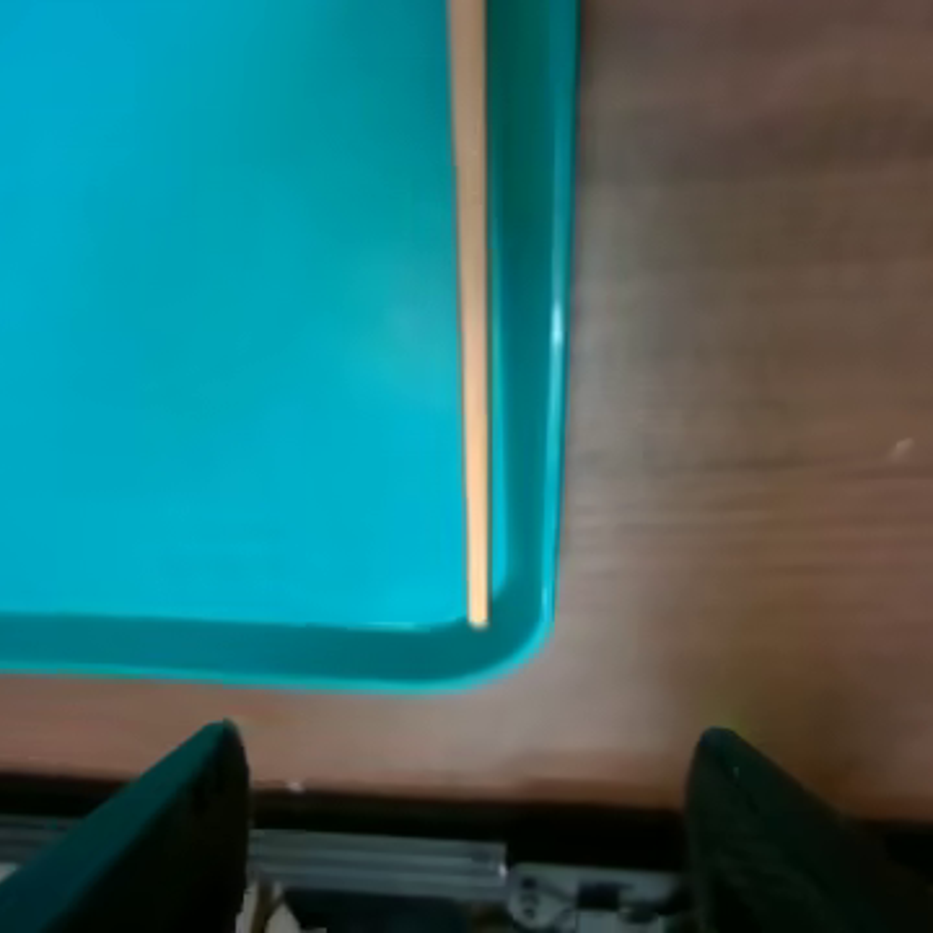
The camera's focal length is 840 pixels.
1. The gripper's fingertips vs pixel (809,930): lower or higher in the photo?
The gripper's fingertips are higher in the photo.
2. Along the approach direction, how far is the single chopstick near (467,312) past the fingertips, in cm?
Depth-wise, along the approach, the single chopstick near (467,312) lies in front of the fingers by 11.3 cm.
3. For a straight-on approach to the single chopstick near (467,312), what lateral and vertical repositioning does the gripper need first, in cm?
To center the single chopstick near (467,312) on the tool axis, the gripper moves 0.0 cm right and 2.4 cm up.
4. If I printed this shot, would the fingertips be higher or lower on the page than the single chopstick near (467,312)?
The fingertips are lower in the shot.
